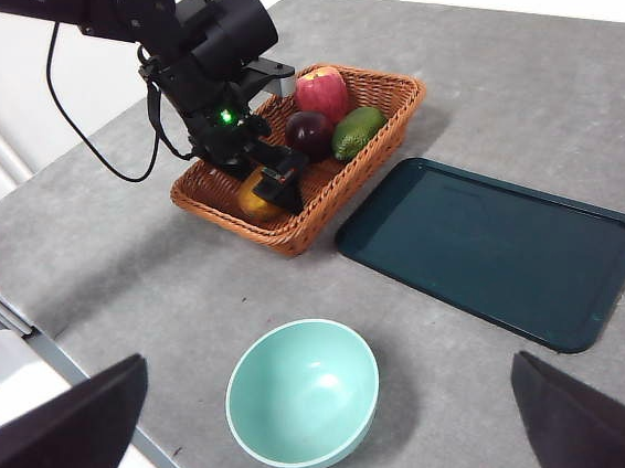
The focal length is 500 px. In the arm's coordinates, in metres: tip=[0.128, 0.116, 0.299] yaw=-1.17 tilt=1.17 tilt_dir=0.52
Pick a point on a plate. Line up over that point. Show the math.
Plate: pixel (491, 252)
Spot straight below the gripper: below the image
Gap right in the image ≈ 0.092 m
Gap up in the image ≈ 0.274 m
Image right, in the arm's axes = (cos(yaw), sin(yaw)) = (cos(-1.17), sin(-1.17)) = (0.390, -0.921)
Image up, in the arm's axes = (-sin(yaw), cos(yaw)) = (0.921, 0.390)
Move = gap right · image right + gap up · image up = 0.092 · (0.390, -0.921) + 0.274 · (0.921, 0.390) = (0.288, 0.022) m
New position = tip + move = (0.128, 0.116) + (0.288, 0.022) = (0.416, 0.138) m
Distance to move = √(0.288² + 0.022²) = 0.289 m
Lined up before moving (within 0.02 m)? 0.289 ≥ 0.02, so no
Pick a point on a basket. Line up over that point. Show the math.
Basket: pixel (298, 235)
Spot straight below the gripper: below the image
Gap right in the image ≈ -0.090 m
Gap up in the image ≈ 0.293 m
Image right, in the arm's axes = (cos(yaw), sin(yaw)) = (cos(-1.17), sin(-1.17)) = (0.390, -0.921)
Image up, in the arm's axes = (-sin(yaw), cos(yaw)) = (0.921, 0.390)
Move = gap right · image right + gap up · image up = -0.090 · (0.390, -0.921) + 0.293 · (0.921, 0.390) = (0.235, 0.197) m
New position = tip + move = (0.128, 0.116) + (0.235, 0.197) = (0.363, 0.313) m
Distance to move = √(0.235² + 0.197²) = 0.307 m
Lined up before moving (within 0.02 m)? 0.307 ≥ 0.02, so no
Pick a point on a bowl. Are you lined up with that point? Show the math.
Bowl: pixel (300, 394)
Spot straight below the gripper: below the image
Gap right in the image ≈ -0.095 m
Gap up in the image ≈ 0.145 m
Image right, in the arm's axes = (cos(yaw), sin(yaw)) = (cos(-1.17), sin(-1.17)) = (0.390, -0.921)
Image up, in the arm's axes = (-sin(yaw), cos(yaw)) = (0.921, 0.390)
Move = gap right · image right + gap up · image up = -0.095 · (0.390, -0.921) + 0.145 · (0.921, 0.390) = (0.096, 0.144) m
New position = tip + move = (0.128, 0.116) + (0.096, 0.144) = (0.224, 0.260) m
Distance to move = √(0.096² + 0.144²) = 0.173 m
Lined up (within 0.02 m)? 0.173 ≥ 0.02, so no
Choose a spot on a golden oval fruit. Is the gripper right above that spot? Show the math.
Golden oval fruit: pixel (250, 198)
Spot straight below the gripper: below the image
Gap right in the image ≈ -0.145 m
Gap up in the image ≈ 0.356 m
Image right, in the arm's axes = (cos(yaw), sin(yaw)) = (cos(-1.17), sin(-1.17)) = (0.390, -0.921)
Image up, in the arm's axes = (-sin(yaw), cos(yaw)) = (0.921, 0.390)
Move = gap right · image right + gap up · image up = -0.145 · (0.390, -0.921) + 0.356 · (0.921, 0.390) = (0.271, 0.272) m
New position = tip + move = (0.128, 0.116) + (0.271, 0.272) = (0.399, 0.388) m
Distance to move = √(0.271² + 0.272²) = 0.384 m
Lined up (within 0.02 m)? 0.384 ≥ 0.02, so no
